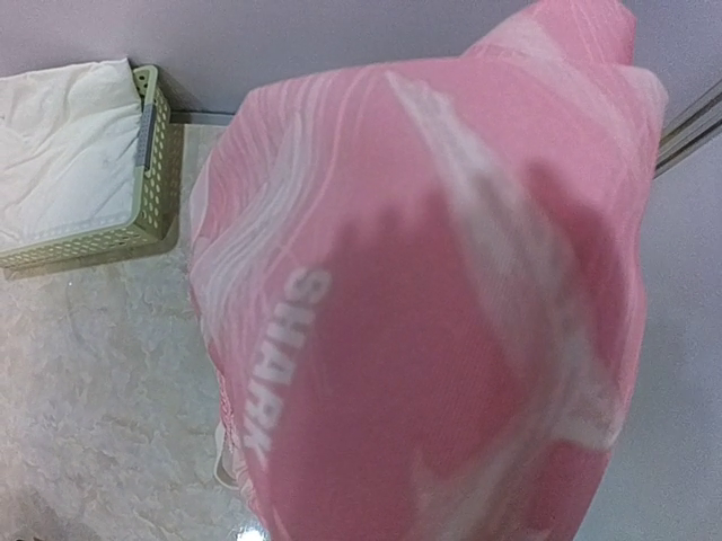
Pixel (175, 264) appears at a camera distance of 39.8 centimeters.
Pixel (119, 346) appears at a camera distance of 37.4 centimeters.
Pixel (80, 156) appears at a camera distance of 40.0 centimeters.
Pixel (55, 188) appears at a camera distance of 38.9 centimeters.
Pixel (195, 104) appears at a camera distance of 43.7 centimeters.
